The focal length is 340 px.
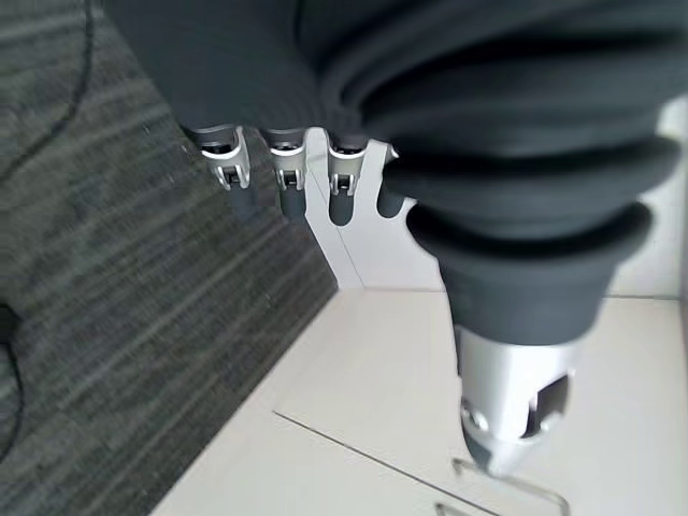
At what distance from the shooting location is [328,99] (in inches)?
2.60

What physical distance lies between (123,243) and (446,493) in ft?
2.06

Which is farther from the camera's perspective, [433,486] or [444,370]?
[444,370]

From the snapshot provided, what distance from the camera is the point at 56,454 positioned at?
0.49m

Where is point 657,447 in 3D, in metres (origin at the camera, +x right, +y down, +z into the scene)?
(0.345, 0.189, 0.362)

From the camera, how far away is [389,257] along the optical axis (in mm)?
801

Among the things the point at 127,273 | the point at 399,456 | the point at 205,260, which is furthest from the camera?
the point at 205,260

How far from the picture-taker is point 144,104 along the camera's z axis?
0.60 metres

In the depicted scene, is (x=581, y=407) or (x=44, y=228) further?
(x=44, y=228)

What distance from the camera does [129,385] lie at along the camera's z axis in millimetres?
570

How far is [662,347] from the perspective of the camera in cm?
44.8

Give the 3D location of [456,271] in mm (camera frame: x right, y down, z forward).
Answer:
(19, -1, 59)

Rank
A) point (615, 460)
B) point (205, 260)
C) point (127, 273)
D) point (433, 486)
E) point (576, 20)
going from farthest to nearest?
point (205, 260) → point (127, 273) → point (433, 486) → point (615, 460) → point (576, 20)

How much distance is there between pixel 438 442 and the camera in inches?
18.75

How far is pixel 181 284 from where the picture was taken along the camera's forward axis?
0.64m

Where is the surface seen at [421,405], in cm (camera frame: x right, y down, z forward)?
(11.9, 20.7, 53.8)

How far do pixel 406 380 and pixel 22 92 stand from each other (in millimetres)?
744

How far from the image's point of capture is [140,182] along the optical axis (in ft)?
1.94

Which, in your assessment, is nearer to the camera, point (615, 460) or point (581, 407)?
point (615, 460)

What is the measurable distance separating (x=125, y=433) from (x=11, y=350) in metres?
0.21

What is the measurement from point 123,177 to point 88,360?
0.31 meters

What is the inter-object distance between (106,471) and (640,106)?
0.74 metres

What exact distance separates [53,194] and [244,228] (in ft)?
1.05
